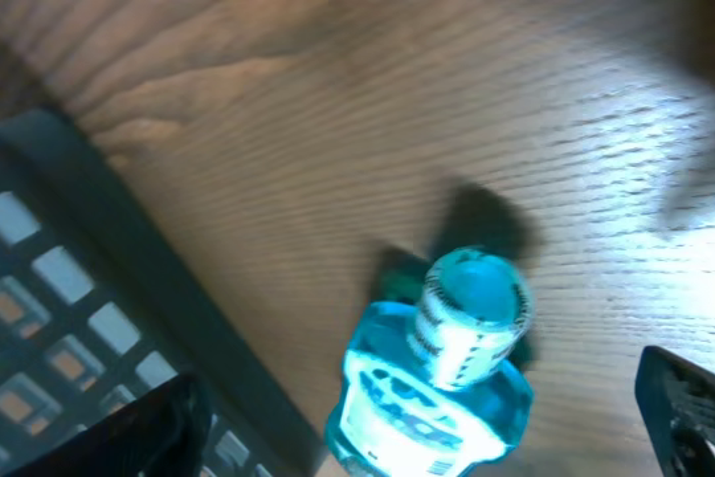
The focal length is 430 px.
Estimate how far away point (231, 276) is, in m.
0.241
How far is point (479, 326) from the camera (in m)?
0.114
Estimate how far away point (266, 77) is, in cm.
14.2
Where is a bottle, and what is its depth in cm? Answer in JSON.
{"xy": [429, 416], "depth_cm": 14.6}
